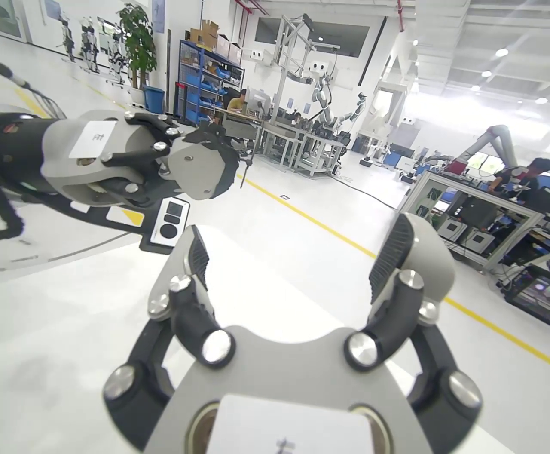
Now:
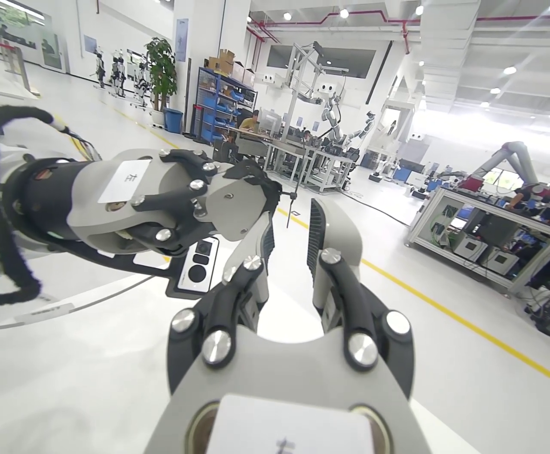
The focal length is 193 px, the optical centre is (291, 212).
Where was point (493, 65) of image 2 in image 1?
[487, 46]
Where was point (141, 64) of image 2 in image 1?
[114, 35]
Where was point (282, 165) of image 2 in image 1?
[272, 148]
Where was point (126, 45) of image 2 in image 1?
[95, 12]
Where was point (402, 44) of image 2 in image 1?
[397, 21]
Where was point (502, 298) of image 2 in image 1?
[477, 274]
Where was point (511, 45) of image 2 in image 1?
[504, 25]
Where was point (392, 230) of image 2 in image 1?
[380, 213]
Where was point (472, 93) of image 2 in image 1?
[463, 76]
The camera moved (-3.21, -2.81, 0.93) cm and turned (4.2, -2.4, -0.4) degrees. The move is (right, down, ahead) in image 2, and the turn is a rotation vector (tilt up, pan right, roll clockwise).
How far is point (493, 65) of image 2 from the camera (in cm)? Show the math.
Same point in image 1: (487, 46)
Lens distortion: small
Without the rotation = (487, 46) rotated by (-4.2, 2.4, 0.4) degrees = (493, 64)
Parallax in y = 64 − 65 = -1 px, too small to triangulate
Depth ≈ 427.1 cm
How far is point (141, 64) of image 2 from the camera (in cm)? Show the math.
Same point in image 1: (114, 35)
Lens distortion: small
Without the rotation = (114, 35) rotated by (-4.2, 2.4, 0.4) degrees = (139, 64)
Parallax in x = 139 − 141 = -2 px, too small to triangulate
Depth ≈ 487.3 cm
